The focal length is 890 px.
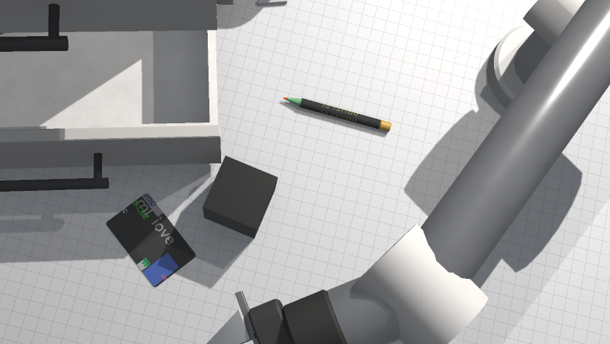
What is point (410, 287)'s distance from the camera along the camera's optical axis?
0.70 metres

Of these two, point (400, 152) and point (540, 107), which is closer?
point (540, 107)

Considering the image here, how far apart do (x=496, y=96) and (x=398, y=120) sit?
0.11 metres

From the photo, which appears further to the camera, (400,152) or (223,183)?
(400,152)

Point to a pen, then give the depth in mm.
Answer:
(341, 113), 961 mm

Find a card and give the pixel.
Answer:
[150, 239]

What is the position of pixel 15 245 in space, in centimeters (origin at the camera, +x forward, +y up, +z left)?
(90.9, -7.5, 29.7)

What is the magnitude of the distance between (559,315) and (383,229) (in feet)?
0.68

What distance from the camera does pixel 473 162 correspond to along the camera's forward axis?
29.30 inches

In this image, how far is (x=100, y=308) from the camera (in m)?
0.90

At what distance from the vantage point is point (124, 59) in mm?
951

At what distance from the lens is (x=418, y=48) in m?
1.00

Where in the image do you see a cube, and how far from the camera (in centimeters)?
(239, 196), 88.2 centimeters

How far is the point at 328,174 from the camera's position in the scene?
0.95 meters

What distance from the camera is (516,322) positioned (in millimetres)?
933

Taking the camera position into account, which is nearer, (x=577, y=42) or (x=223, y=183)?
(x=577, y=42)

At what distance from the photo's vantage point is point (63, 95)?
93.5 cm

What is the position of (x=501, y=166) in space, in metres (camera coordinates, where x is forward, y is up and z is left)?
(0.729, 0.005, -0.161)

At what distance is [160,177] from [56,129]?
0.476 ft

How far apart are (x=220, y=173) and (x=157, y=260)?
11.7 cm
